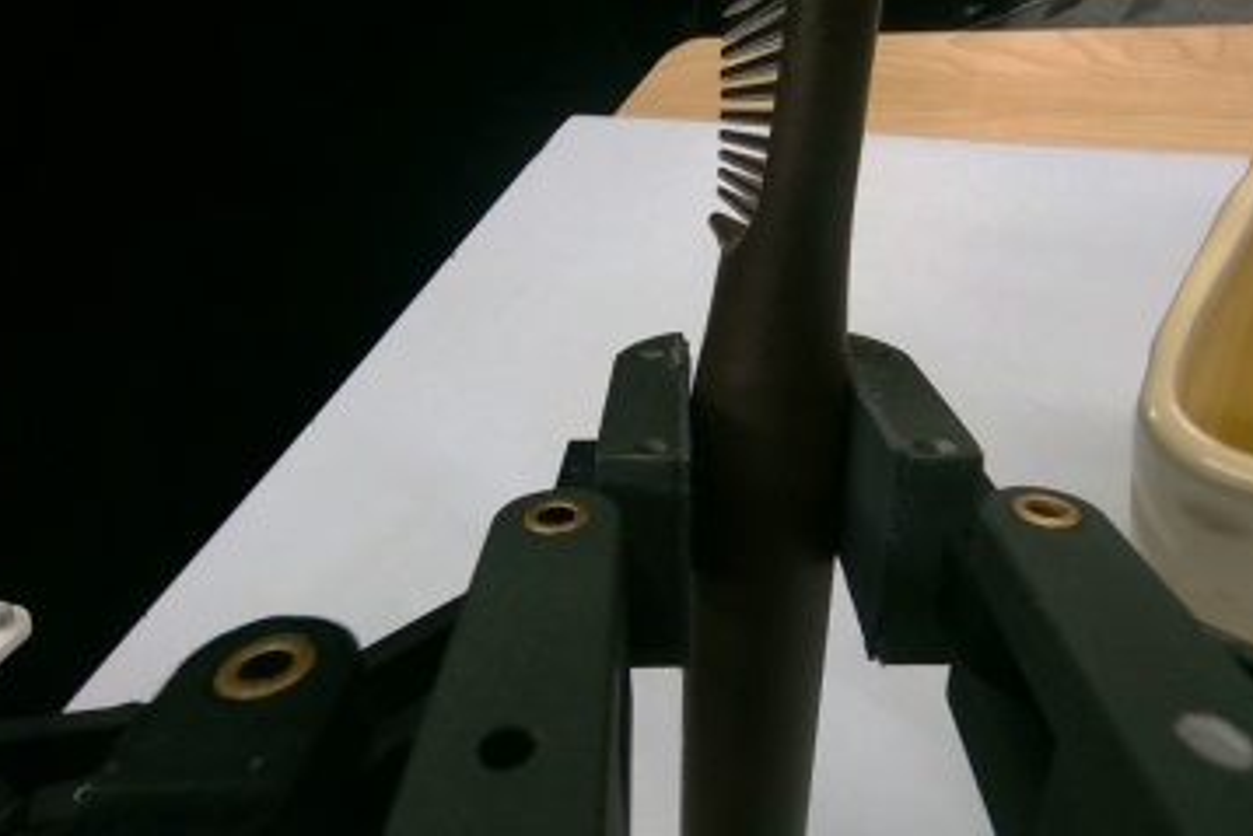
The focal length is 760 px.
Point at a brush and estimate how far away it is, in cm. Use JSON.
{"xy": [799, 40], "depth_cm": 8.3}
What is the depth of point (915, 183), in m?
0.330
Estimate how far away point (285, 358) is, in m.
0.959
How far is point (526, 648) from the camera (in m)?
0.057
